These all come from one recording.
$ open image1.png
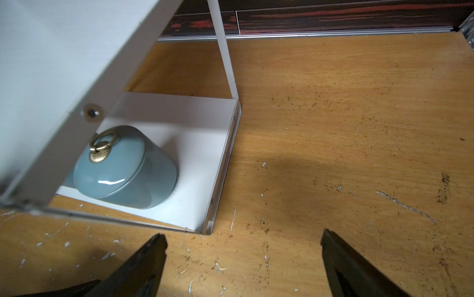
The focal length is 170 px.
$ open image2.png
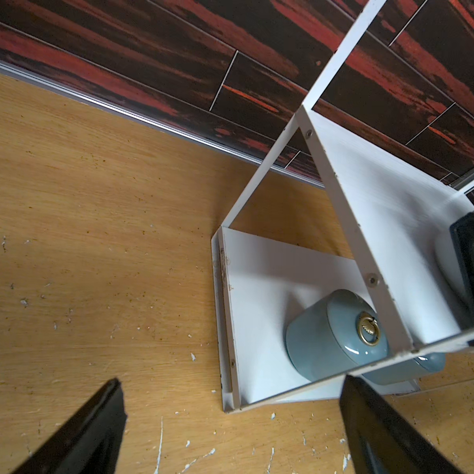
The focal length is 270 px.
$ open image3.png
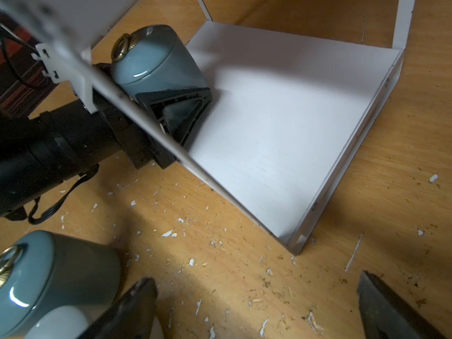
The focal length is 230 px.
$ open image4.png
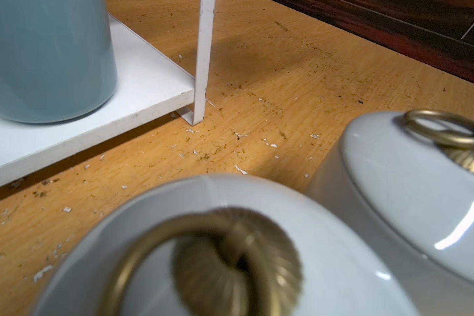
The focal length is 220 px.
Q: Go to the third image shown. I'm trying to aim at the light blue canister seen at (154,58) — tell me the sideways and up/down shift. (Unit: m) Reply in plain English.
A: Lining up the fingers on the light blue canister seen at (154,58) means moving them 0.091 m left and 0.070 m up.
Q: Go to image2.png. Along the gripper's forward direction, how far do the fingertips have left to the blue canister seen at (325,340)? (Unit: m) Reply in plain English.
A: Only counting the approach direction, the blue canister seen at (325,340) is forward of the fingertip plane by 0.120 m.
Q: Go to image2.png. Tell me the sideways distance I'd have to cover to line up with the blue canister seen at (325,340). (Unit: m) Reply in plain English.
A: The lateral shift required before the jaws line up with the blue canister seen at (325,340) is 0.090 m right.
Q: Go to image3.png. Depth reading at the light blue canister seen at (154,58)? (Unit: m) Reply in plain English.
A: The light blue canister seen at (154,58) lies at roughly 0.210 m from the camera.
